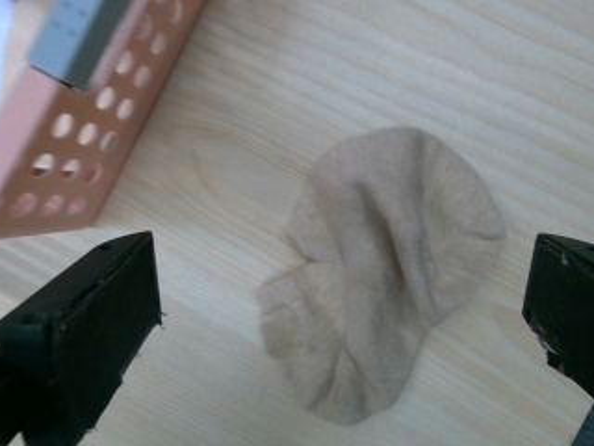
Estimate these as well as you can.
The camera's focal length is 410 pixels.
will need to grip the crumpled beige cloth, how wide is it
A rough figure will do. Spell it out.
Eighty millimetres
Estimate the actual length of the crumpled beige cloth. A rough figure will do. Spell it out.
One hundred twenty-six millimetres
What's the range from the camera to the pink basket? A rough figure will do. Spell it out.
One hundred thirty millimetres
What distance is the crumpled beige cloth from the camera at? A rough figure will do. Spell it out.
One hundred eighty-one millimetres
